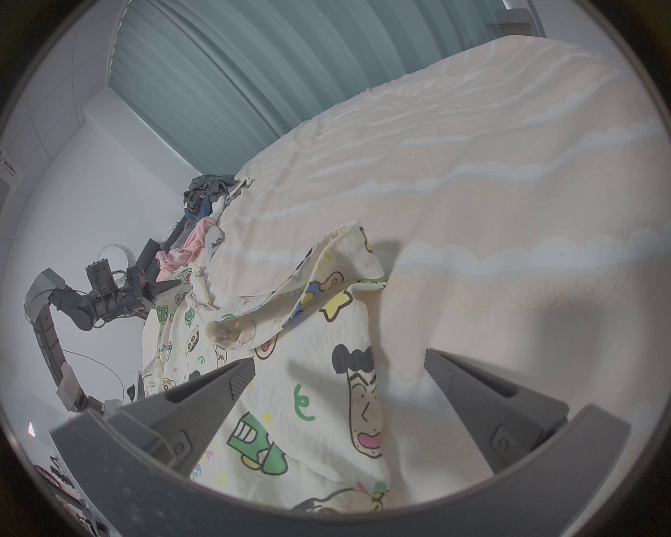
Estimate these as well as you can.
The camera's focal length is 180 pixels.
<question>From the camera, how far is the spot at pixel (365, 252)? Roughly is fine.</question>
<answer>10 centimetres</answer>
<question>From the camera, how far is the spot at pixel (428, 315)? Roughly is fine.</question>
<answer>9 centimetres</answer>
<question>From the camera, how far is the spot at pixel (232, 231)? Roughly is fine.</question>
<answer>33 centimetres</answer>
